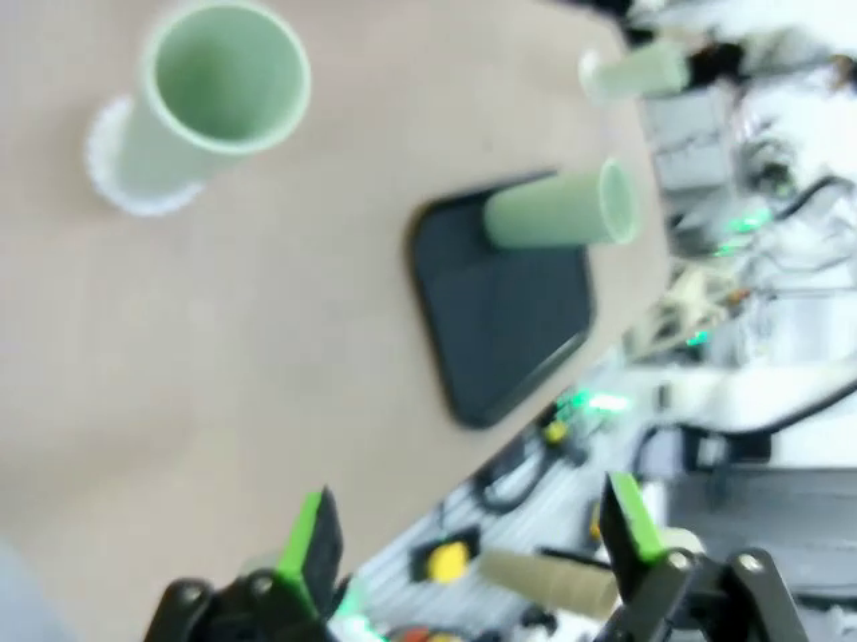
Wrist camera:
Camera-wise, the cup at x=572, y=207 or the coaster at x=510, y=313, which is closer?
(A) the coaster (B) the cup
B
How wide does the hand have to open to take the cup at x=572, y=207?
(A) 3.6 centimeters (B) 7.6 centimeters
B
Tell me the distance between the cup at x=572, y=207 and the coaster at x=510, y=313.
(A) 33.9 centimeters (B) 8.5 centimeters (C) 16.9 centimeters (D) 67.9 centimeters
C
